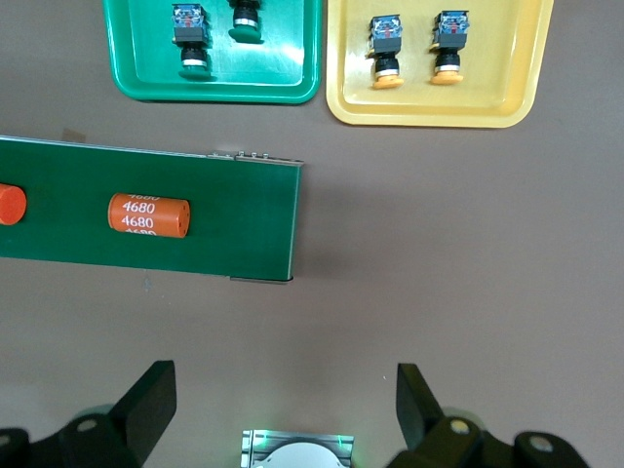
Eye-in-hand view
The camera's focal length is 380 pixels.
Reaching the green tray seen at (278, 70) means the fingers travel 1.3 inches to the left, 9.1 inches up and 13.6 inches forward.
